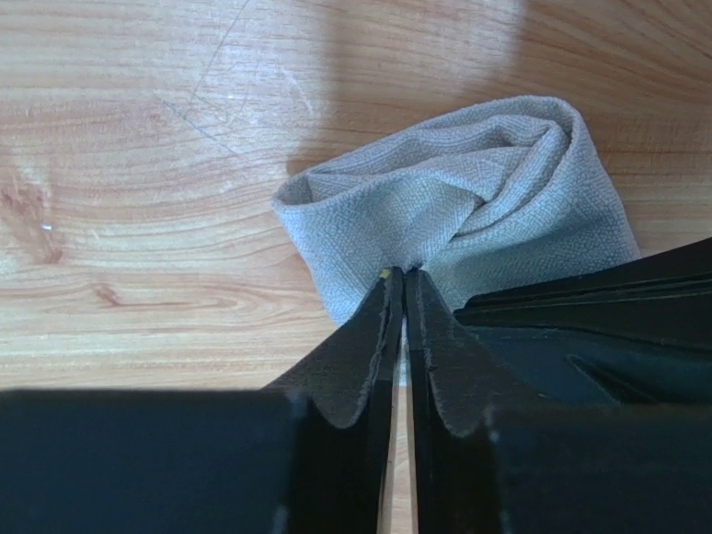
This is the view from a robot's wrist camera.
From the look of it, the cloth is 0.143 m from the camera.
The cloth has a width of 0.047 m.
The longest measurement of the cloth is around 0.076 m.
